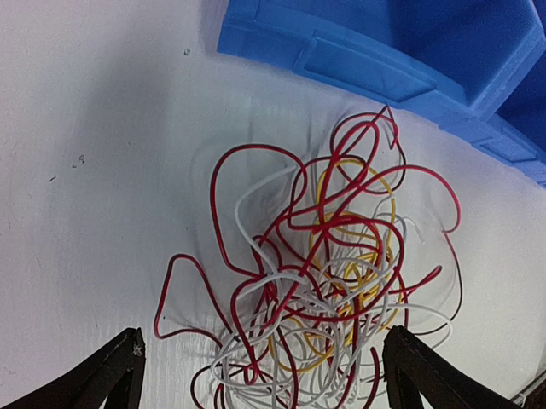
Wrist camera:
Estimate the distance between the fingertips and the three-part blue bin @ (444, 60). 19.5 centimeters
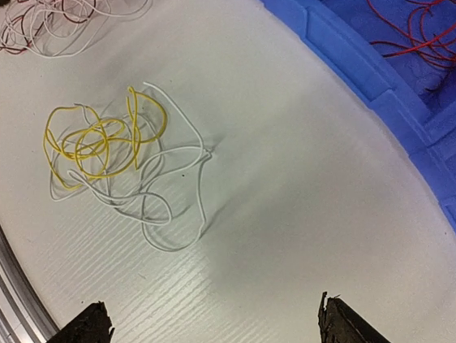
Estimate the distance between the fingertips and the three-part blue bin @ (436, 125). 14.8 centimeters
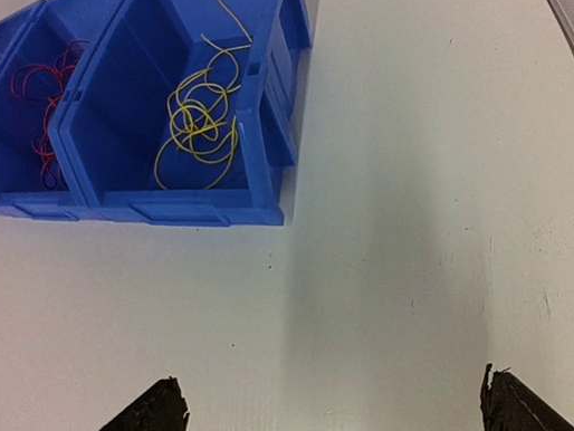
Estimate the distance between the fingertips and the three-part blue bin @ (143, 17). 34.5 centimeters
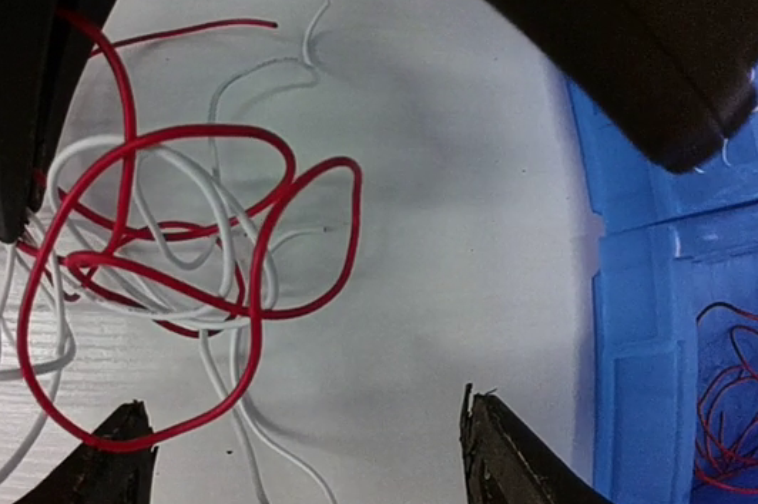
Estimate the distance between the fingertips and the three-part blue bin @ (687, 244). 12.5 centimeters
